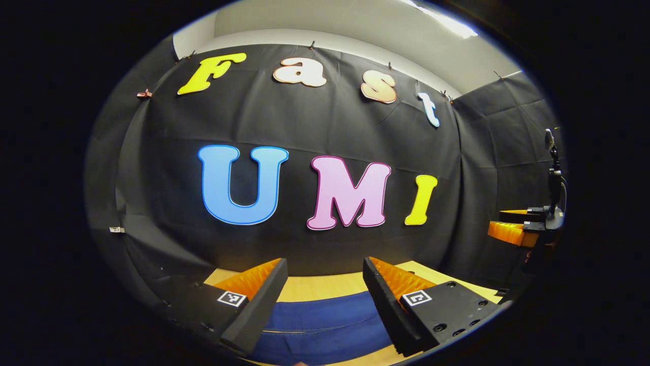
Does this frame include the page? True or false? false
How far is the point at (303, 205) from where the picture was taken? 56.5 centimetres
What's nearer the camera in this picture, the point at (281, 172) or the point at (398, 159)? the point at (281, 172)
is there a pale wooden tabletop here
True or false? true
